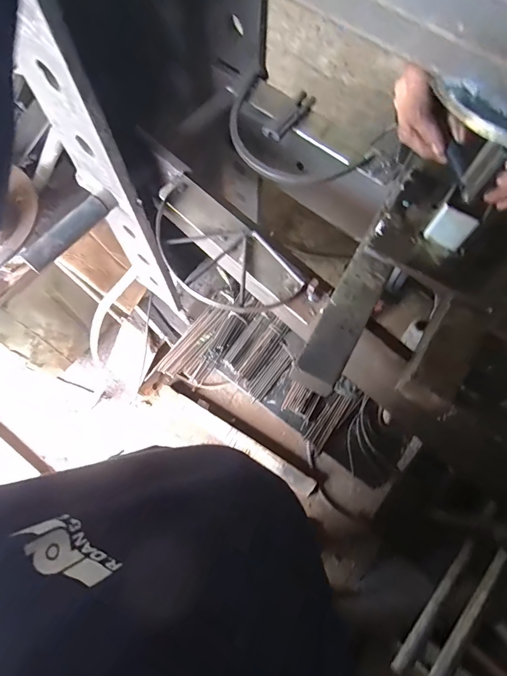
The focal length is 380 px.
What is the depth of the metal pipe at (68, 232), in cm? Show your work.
Edges: (28, 265), (111, 194)
Actual span ≈ 15.9 cm
Apparent span = √((111 − 28)² + (265 − 194)²) = 109 px
Depth = focal length × actual span / apparent span = 380 × 15.9 / 109 = 55.4 cm
